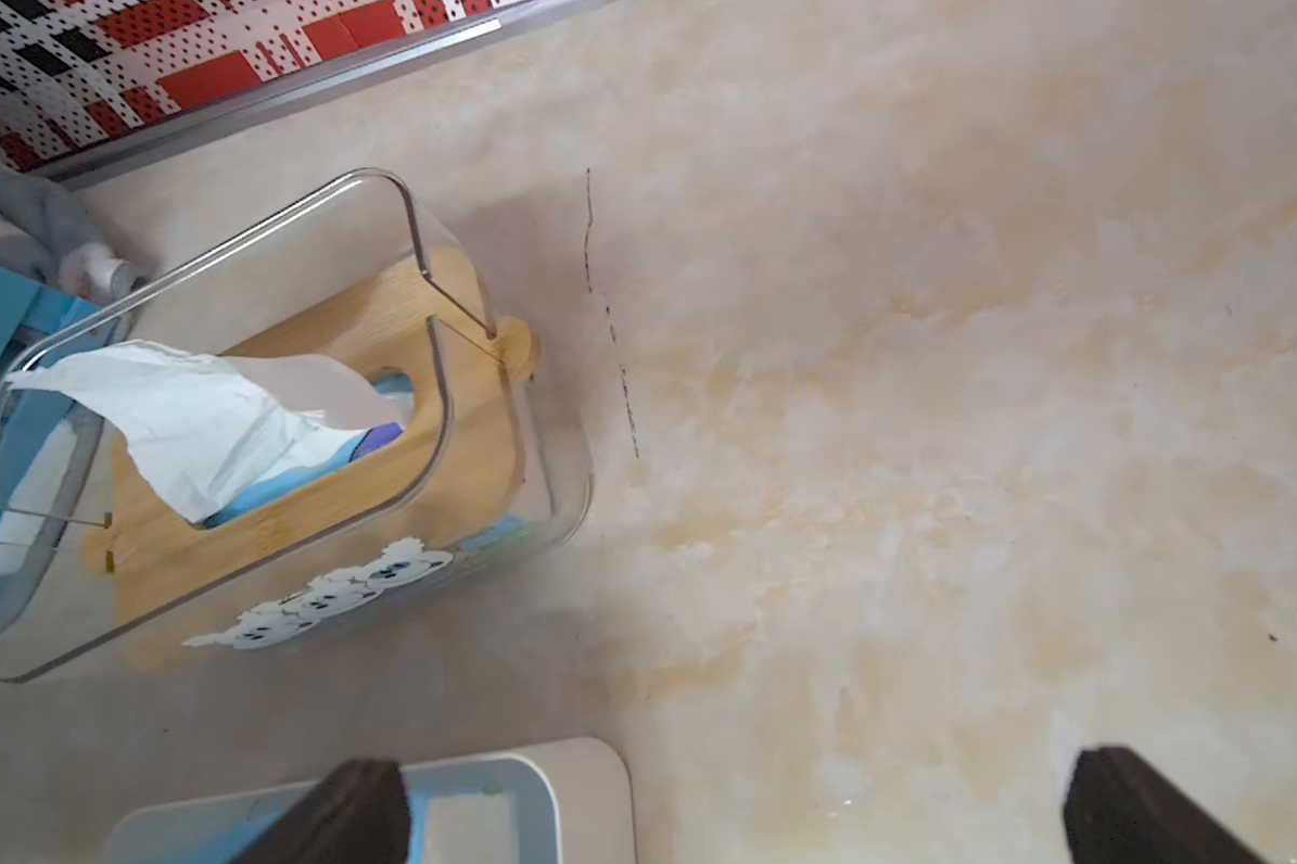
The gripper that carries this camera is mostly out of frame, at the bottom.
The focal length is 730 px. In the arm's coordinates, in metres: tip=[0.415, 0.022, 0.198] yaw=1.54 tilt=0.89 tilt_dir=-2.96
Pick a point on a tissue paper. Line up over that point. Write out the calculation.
Tissue paper: pixel (208, 427)
Where the gripper would land: (860, 756)
Offset right in the picture ~ -0.235 m
Offset up in the picture ~ 0.106 m
Picture right, in the arm's axes = (cos(yaw), sin(yaw)) = (cos(1.54), sin(1.54)) = (0.031, 1.000)
Picture up, in the arm's axes = (-sin(yaw), cos(yaw)) = (-1.000, 0.031)
Move = offset right * picture right + offset up * picture up = -0.235 * (0.031, 1.000) + 0.106 * (-1.000, 0.031) = (-0.113, -0.232) m
New position = tip + move = (0.415, 0.022) + (-0.113, -0.232) = (0.302, -0.210) m
Length of the move = sqrt((-0.113)**2 + (-0.232)**2) = 0.258 m
Already lined up (within 0.02 m)? 0.258 >= 0.02, so no
